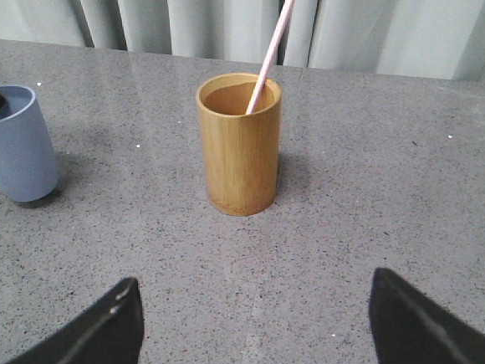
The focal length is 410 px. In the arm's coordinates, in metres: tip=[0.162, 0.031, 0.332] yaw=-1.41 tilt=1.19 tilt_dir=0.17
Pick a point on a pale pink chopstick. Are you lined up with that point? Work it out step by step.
Pale pink chopstick: pixel (281, 33)
Spot straight below the gripper: below the image
Offset right in the image ≈ 0.021 m
Offset up in the image ≈ 0.331 m
Image right, in the arm's axes = (cos(yaw), sin(yaw)) = (cos(-1.41), sin(-1.41)) = (0.160, -0.987)
Image up, in the arm's axes = (-sin(yaw), cos(yaw)) = (0.987, 0.160)
Move = offset right * image right + offset up * image up = 0.021 * (0.160, -0.987) + 0.331 * (0.987, 0.160) = (0.330, 0.032) m
New position = tip + move = (0.162, 0.031) + (0.330, 0.032) = (0.492, 0.063) m
Length of the move = sqrt(0.330^2 + 0.032^2) = 0.332 m
Lined up (within 0.02 m)? 0.332 >= 0.02, so no
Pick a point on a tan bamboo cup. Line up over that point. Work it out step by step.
Tan bamboo cup: pixel (240, 141)
Spot straight below the gripper: below the image
Offset right in the image ≈ -0.021 m
Offset up in the image ≈ 0.241 m
Image right, in the arm's axes = (cos(yaw), sin(yaw)) = (cos(-1.41), sin(-1.41)) = (0.160, -0.987)
Image up, in the arm's axes = (-sin(yaw), cos(yaw)) = (0.987, 0.160)
Move = offset right * image right + offset up * image up = -0.021 * (0.160, -0.987) + 0.241 * (0.987, 0.160) = (0.235, 0.059) m
New position = tip + move = (0.162, 0.031) + (0.235, 0.059) = (0.397, 0.090) m
Length of the move = sqrt(0.235^2 + 0.059^2) = 0.242 m
Lined up already (within 0.02 m)? 0.242 >= 0.02, so no
